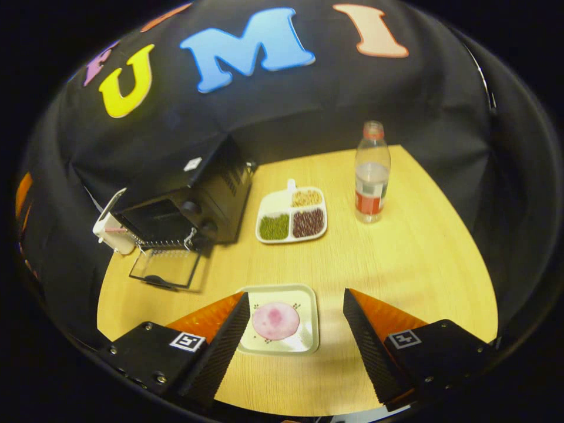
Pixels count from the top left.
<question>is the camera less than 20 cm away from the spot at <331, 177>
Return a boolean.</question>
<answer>false</answer>
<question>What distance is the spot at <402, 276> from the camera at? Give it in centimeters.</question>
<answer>25.4 cm</answer>
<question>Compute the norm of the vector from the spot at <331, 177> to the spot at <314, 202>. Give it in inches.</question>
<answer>5.1 in</answer>
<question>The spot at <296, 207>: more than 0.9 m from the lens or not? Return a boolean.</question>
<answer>false</answer>
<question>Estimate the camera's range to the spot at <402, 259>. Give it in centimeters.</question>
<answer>27.6 cm</answer>
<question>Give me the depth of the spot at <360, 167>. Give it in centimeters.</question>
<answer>26.5 cm</answer>
